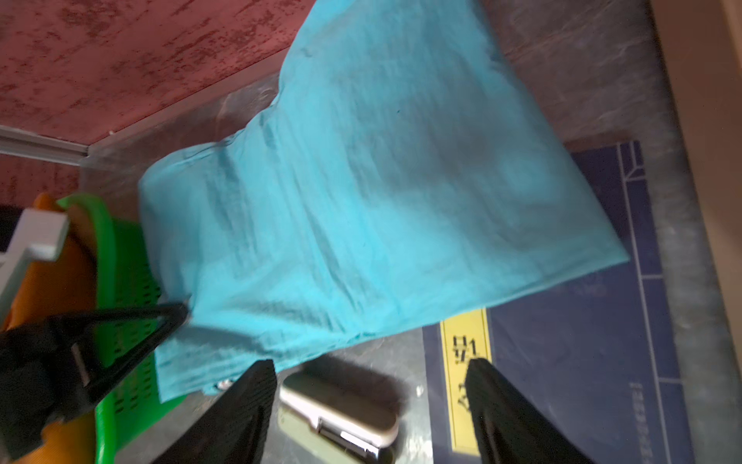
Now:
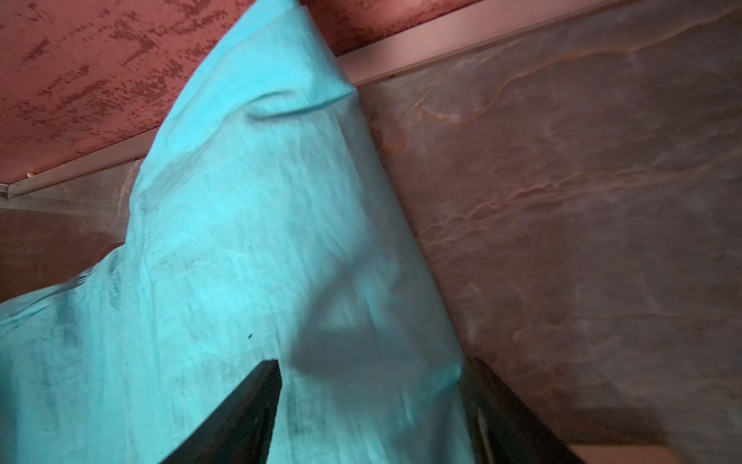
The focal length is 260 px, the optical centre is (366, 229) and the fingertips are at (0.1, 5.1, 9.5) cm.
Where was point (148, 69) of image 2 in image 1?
[249, 19]
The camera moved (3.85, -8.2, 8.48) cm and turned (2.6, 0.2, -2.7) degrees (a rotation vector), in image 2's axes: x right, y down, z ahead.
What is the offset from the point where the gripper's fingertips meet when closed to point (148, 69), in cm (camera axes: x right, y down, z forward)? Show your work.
Same point in image 1: (249, 19)
Lens distortion: small
With the camera's turn undone = (249, 19) rotated by (-2.6, -0.2, 2.7) degrees = (261, 32)
Disparity in x = 261 - 148 = 113 px
Pixels from centre = 261 - 366 = -105 px
Depth = (focal length · move right - pixels from centre · move ahead) / disparity = (260 · 3.85 - (-105) · 8.48) / 113 = (1001 - (-890.4)) / 113 = 1891.4 / 113 = 16.7 cm
Right of the camera ≈ -14.1 cm
Down from the camera ≈ -9.6 cm
From the fingertips = (right, down, depth) - fingertips = (-14.1, -9.6, 16.7) - (0.1, 5.1, 9.5) = (-14.2, -14.7, 7.2) cm
Would the fingertips close on that exact spot? no
